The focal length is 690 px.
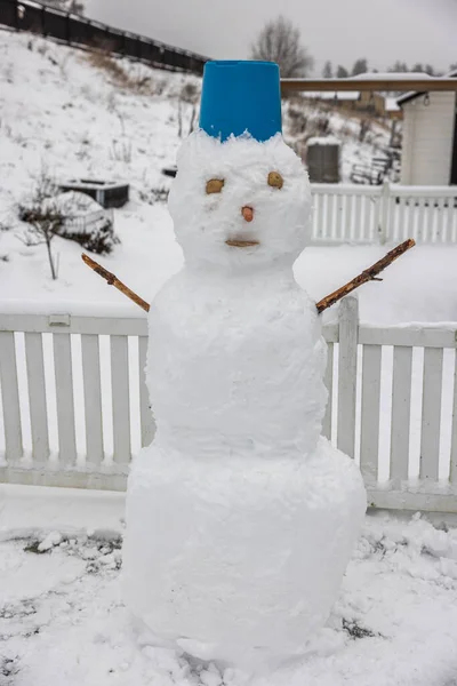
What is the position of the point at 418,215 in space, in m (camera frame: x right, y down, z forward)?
(3.08, -2.07, 11.22)

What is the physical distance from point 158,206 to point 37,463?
11038mm

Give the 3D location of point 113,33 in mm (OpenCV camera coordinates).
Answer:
(-4734, -12741, 28531)

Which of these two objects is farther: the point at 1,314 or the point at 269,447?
the point at 1,314

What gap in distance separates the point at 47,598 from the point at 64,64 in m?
21.9

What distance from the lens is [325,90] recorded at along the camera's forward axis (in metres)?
12.8

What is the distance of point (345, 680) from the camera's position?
8.02 ft

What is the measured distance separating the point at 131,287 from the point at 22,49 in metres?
15.4

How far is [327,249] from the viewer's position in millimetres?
11438

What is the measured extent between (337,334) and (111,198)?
1012cm

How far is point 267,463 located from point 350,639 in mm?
843

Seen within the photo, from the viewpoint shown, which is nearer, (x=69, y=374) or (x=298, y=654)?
(x=298, y=654)

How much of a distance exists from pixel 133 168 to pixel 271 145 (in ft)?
49.5

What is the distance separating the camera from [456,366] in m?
3.18

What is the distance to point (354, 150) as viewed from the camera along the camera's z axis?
28562mm

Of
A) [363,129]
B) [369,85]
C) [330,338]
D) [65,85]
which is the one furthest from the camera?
[363,129]

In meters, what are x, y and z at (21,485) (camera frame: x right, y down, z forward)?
(-1.15, 0.79, 3.84)

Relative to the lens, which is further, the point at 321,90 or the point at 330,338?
the point at 321,90

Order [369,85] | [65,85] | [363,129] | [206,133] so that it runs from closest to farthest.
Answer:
[206,133] → [369,85] → [65,85] → [363,129]

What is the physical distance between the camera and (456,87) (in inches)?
478

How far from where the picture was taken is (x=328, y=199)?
11461 mm

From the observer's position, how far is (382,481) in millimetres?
3596

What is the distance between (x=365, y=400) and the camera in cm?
347
